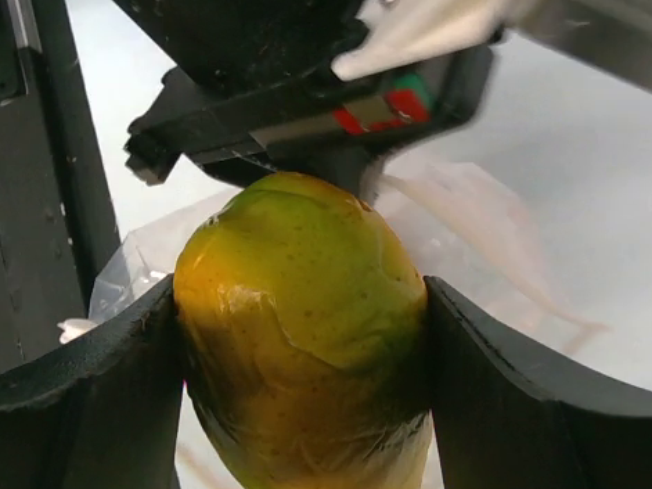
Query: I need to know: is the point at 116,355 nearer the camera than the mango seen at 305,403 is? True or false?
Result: true
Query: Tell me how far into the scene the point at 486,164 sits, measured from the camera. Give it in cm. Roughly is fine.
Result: Around 41cm.
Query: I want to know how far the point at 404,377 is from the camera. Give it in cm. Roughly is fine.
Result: Maybe 13cm.
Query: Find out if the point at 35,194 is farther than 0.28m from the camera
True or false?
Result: true
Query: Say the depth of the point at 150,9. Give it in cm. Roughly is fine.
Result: Maybe 12cm.
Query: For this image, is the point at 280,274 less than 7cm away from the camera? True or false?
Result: false
